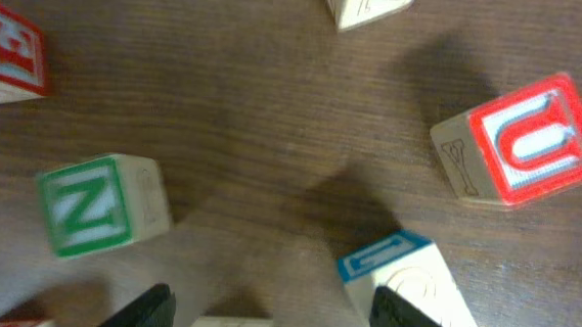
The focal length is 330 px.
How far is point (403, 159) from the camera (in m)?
0.13
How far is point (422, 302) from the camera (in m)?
0.10
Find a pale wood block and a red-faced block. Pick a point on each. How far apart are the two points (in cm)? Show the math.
Pale wood block: at (103, 193), depth ≈ 11.2 cm
Red-faced block: at (517, 146), depth ≈ 9.8 cm
Gap across the image ≈ 13.1 cm
Depth gap = 11.2 − 9.8 = 1.4 cm
Total distance = √(gap across the image² + depth gap²) = √(13.1² + 1.4²) = 13.2 cm
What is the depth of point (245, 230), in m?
0.14
